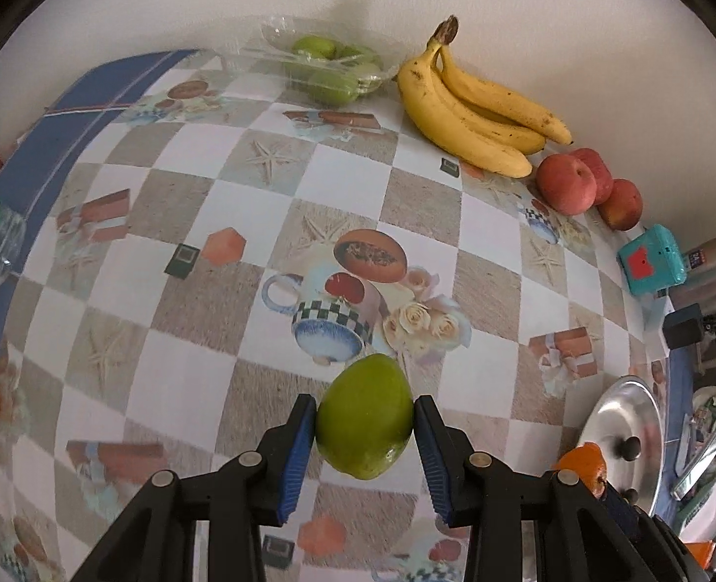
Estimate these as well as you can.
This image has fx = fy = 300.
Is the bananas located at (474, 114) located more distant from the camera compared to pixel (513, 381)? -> Yes
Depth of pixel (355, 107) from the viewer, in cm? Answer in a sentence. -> From the lens, pixel (355, 107) is about 28 cm away.
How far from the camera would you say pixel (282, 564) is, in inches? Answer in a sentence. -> From the lens, pixel (282, 564) is about 5 in away.
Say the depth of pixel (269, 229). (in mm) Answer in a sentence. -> Pixel (269, 229) is at a depth of 208 mm.
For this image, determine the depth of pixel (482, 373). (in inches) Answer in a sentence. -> Measured from the camera, pixel (482, 373) is 8 in away.
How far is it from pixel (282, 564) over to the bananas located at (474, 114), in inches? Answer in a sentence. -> The 3D distance between pixel (282, 564) and the bananas located at (474, 114) comes to 17 in.
